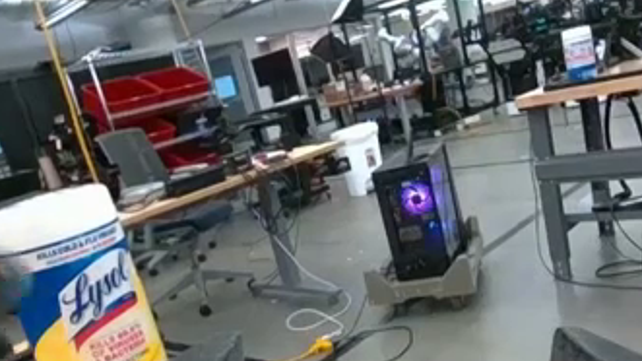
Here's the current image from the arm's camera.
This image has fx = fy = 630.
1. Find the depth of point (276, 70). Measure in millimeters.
Close to 4857mm.
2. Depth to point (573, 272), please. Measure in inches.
Around 101.6in.
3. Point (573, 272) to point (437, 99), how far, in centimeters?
About 253.2cm.
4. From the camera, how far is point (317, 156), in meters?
That's 2.926m.
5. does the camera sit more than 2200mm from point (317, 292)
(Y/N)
Y
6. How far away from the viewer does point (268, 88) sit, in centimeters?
488.1cm.
